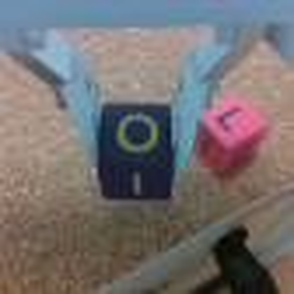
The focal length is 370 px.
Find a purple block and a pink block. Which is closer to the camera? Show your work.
Purple block: pixel (138, 152), depth ≈ 17.1 cm
Pink block: pixel (225, 131), depth ≈ 22.5 cm
Comparison: 17.1 < 22.5
Closer: purple block
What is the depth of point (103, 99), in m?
0.28
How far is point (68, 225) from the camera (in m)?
0.22
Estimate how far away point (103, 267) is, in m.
0.21
